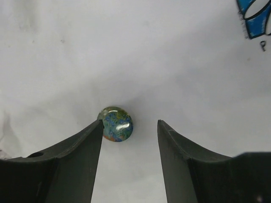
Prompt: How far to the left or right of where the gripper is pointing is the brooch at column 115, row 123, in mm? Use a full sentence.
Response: With respect to the gripper tips, the lateral displacement of the brooch at column 115, row 123 is 18 mm left.

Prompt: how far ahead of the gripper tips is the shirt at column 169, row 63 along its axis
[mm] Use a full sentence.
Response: The forward distance from the fingertips along the tool axis to the shirt at column 169, row 63 is 61 mm.

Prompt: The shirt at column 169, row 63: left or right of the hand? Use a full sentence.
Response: For alignment with the shirt at column 169, row 63, the direction of travel is right.

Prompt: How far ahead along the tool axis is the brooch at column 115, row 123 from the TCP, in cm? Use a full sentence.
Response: The remaining forward travel before the fingers are even with the brooch at column 115, row 123 is 2.2 cm.

